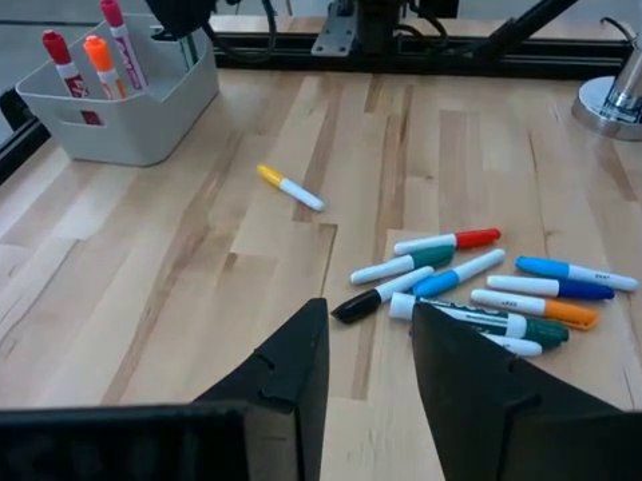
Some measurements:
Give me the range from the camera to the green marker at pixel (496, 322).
The green marker at pixel (496, 322) is at a depth of 11.7 in.
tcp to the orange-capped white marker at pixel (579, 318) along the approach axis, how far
The forward offset of the orange-capped white marker at pixel (579, 318) from the gripper's fingertips along the tool axis is 6.7 in.
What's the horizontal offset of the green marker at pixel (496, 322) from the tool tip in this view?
The sideways correction needed to align the end effector with the green marker at pixel (496, 322) is 3.9 in to the right.
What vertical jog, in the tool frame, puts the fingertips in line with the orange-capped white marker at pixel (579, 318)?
The up/down offset of the orange-capped white marker at pixel (579, 318) from the tool axis, in the gripper frame, is 3.8 in down.
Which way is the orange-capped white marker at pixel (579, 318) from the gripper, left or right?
The side of the gripper that the orange-capped white marker at pixel (579, 318) is on is the right.
